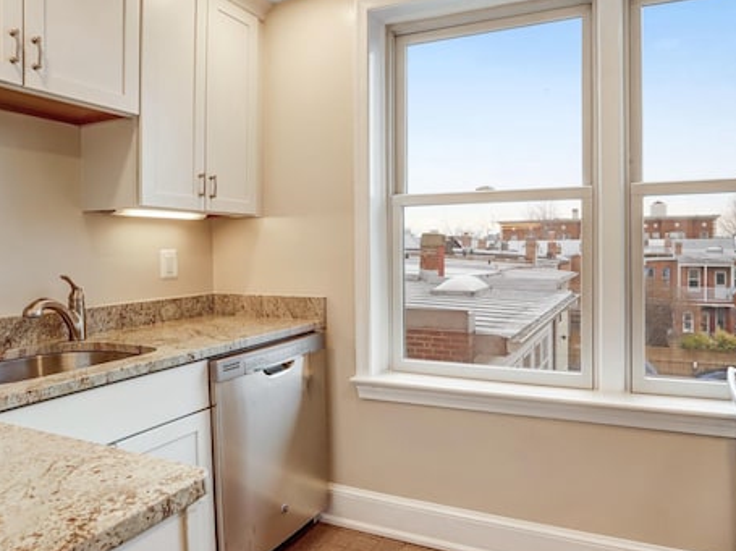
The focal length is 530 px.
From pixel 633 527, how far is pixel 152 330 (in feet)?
6.45

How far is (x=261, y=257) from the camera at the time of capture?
8.36 ft

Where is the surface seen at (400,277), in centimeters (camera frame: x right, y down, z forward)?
(15, 1, 237)

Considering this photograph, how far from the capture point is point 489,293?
2.19m

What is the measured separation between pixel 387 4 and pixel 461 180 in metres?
0.79

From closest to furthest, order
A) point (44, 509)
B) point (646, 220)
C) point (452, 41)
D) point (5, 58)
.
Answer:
1. point (44, 509)
2. point (5, 58)
3. point (646, 220)
4. point (452, 41)

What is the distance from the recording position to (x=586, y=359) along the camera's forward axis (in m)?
2.00

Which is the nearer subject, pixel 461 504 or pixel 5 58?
pixel 5 58

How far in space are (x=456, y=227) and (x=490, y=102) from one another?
543 mm

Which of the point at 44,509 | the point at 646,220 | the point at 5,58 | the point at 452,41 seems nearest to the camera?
the point at 44,509

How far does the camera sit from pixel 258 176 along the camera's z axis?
2499 mm

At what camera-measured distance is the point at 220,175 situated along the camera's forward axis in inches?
90.6

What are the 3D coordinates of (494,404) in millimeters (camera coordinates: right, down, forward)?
(491, 498, 2027)

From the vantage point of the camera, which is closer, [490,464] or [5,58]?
[5,58]

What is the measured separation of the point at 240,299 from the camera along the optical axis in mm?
2609

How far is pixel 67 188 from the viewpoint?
2083 millimetres

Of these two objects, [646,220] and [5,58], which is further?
[646,220]

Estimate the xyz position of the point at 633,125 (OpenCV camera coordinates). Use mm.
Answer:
(1001, -567, 1895)

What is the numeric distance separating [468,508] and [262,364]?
99 cm

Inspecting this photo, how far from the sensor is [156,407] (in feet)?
5.46

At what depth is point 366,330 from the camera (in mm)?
2287

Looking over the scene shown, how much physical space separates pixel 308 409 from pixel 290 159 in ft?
3.67

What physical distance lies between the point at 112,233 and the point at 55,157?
36 cm
